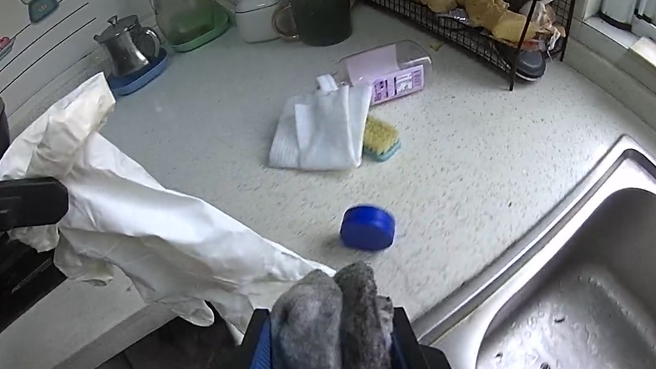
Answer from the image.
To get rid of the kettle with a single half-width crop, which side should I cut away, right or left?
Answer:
left
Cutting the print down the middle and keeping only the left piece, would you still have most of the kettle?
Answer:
yes
